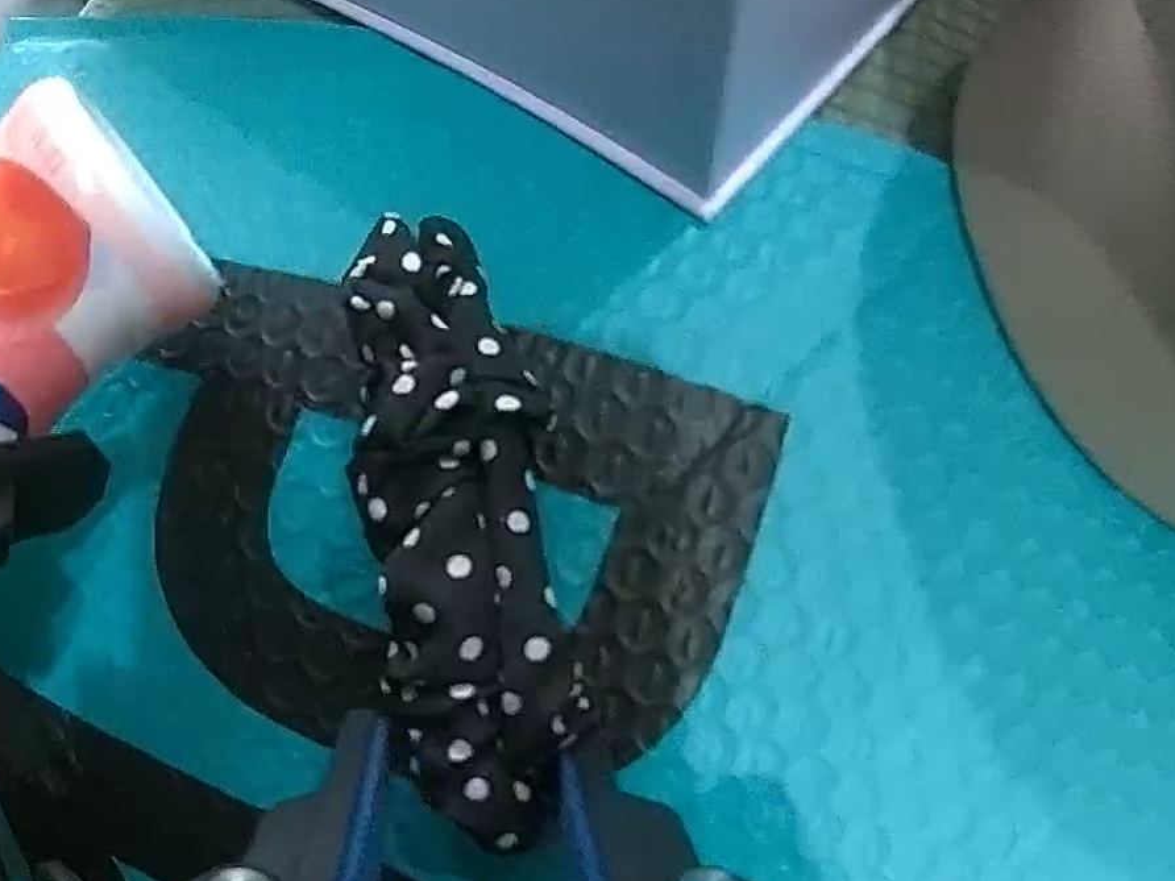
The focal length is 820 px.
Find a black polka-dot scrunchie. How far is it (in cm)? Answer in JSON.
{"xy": [484, 690], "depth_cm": 12.0}
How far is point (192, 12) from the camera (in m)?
0.176
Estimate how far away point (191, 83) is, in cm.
16.9
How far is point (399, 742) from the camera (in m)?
0.125
